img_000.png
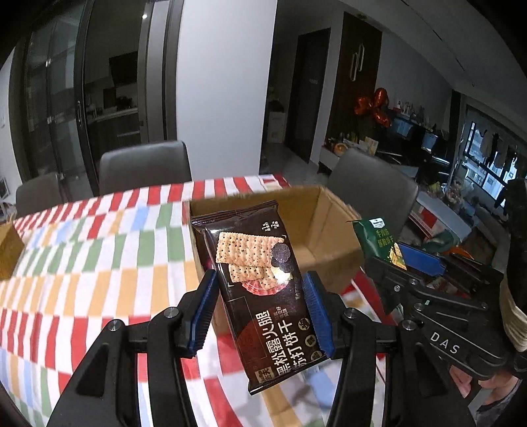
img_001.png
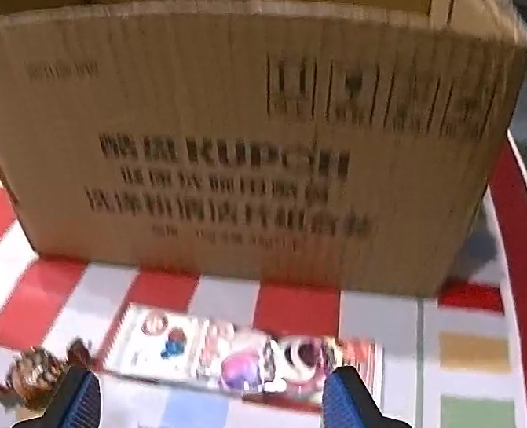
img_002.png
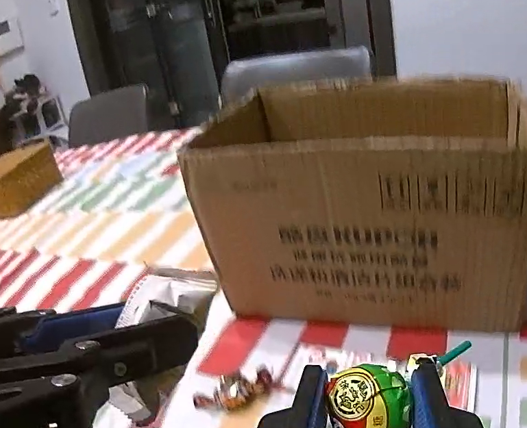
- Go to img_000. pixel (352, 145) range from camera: 7 feet
